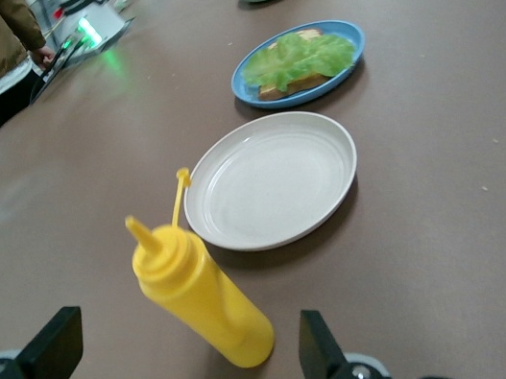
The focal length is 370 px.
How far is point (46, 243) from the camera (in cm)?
54.8
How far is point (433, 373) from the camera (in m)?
0.25
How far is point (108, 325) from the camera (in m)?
0.40
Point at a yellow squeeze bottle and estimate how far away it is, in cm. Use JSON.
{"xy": [180, 278], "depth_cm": 21.7}
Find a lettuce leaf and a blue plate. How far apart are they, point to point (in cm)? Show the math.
Lettuce leaf: pixel (298, 58), depth ~ 52.0 cm
Blue plate: pixel (247, 93), depth ~ 55.3 cm
Difference in the image plane ~ 8.1 cm
Depth difference = 55.3 - 52.0 = 3.3 cm
Total distance = sqrt(difference in the image plane**2 + depth difference**2) = sqrt(8.1**2 + 3.3**2) = 8.7 cm
